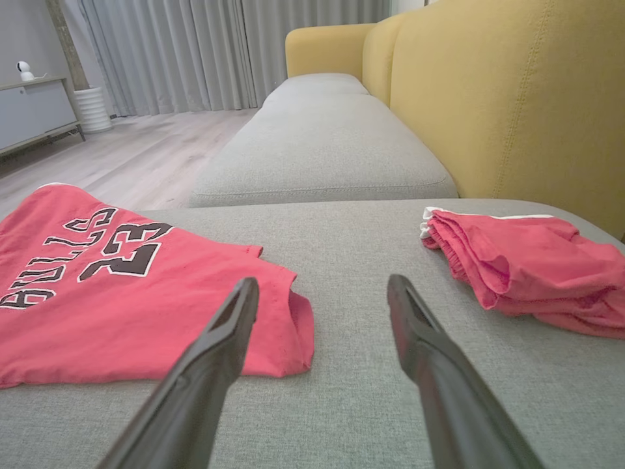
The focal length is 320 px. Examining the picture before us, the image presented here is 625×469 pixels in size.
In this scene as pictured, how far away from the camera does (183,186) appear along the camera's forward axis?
1652mm

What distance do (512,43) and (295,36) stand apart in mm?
2447

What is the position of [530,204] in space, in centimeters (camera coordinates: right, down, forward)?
(32.1, -4.4, 46.4)

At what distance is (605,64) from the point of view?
453mm

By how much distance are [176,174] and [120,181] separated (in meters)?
0.300

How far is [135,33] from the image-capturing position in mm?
3362

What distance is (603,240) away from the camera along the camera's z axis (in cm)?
37.1

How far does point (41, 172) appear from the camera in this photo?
2069 mm

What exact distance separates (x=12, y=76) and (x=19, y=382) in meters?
3.331

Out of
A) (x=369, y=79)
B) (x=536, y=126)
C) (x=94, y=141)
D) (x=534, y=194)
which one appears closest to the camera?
(x=536, y=126)

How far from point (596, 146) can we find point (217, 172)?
26.85 inches

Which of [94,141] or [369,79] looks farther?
[94,141]

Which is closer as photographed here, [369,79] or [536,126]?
[536,126]

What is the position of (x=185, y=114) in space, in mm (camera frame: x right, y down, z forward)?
(-1358, -1285, 3550)

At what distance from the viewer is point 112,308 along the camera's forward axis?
25.3 cm

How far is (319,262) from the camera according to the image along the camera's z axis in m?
0.312

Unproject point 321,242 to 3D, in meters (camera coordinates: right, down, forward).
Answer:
(0.010, 0.009, 0.344)

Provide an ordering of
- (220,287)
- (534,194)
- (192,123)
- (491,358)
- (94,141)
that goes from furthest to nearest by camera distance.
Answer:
(192,123) → (94,141) → (534,194) → (220,287) → (491,358)

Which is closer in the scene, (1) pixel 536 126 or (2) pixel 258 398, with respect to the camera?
(2) pixel 258 398

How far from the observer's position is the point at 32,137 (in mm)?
2251

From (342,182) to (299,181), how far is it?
0.266 feet

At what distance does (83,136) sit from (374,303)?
10.851 ft

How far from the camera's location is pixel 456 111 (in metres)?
0.706
